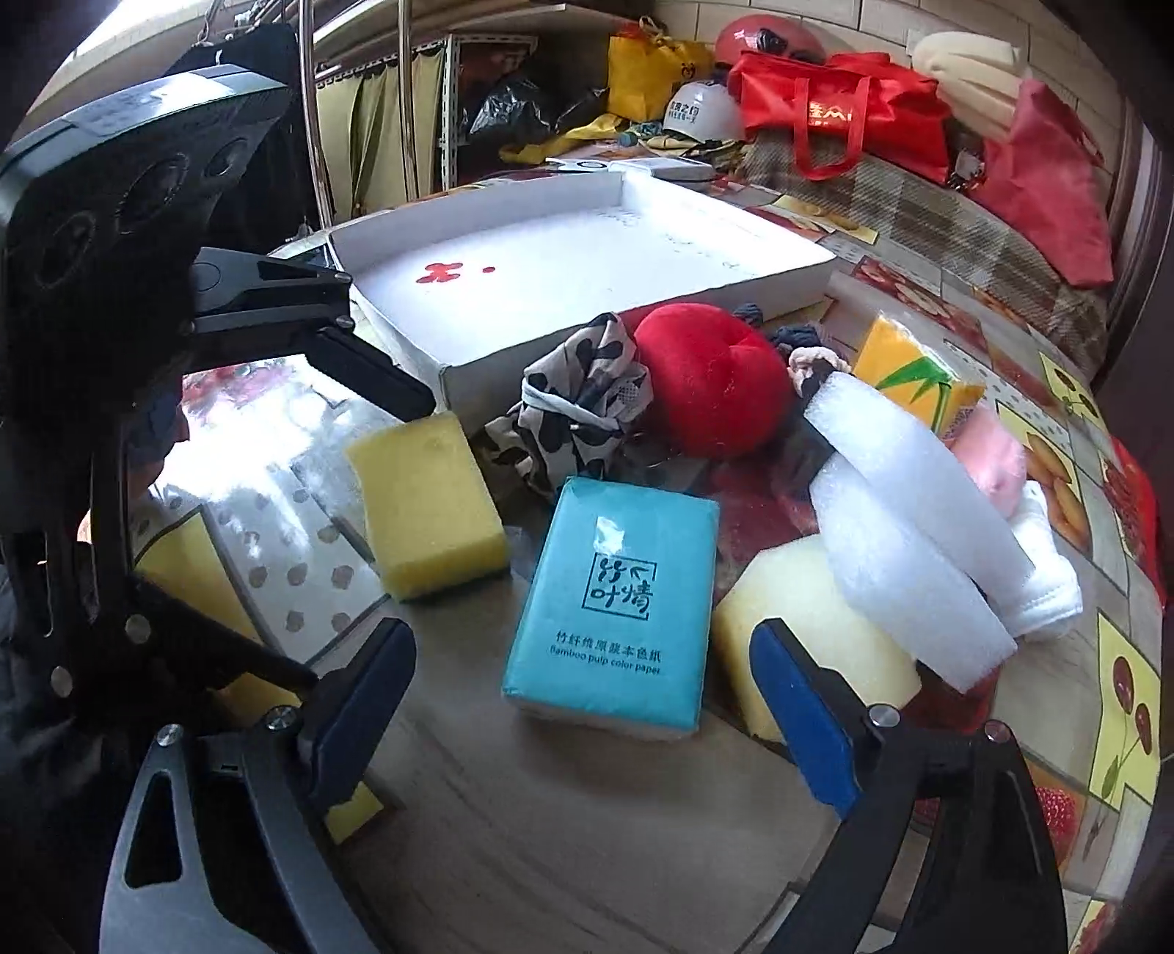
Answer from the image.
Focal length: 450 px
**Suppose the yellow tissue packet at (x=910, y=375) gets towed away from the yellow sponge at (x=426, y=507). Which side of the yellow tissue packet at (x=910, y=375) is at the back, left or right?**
Left

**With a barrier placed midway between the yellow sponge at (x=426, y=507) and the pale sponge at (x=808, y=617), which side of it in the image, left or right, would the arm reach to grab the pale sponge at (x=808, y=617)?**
Right

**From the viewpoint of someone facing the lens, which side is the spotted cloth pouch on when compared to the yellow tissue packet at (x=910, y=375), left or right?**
Right

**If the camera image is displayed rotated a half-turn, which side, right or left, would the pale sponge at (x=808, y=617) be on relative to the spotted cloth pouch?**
Left

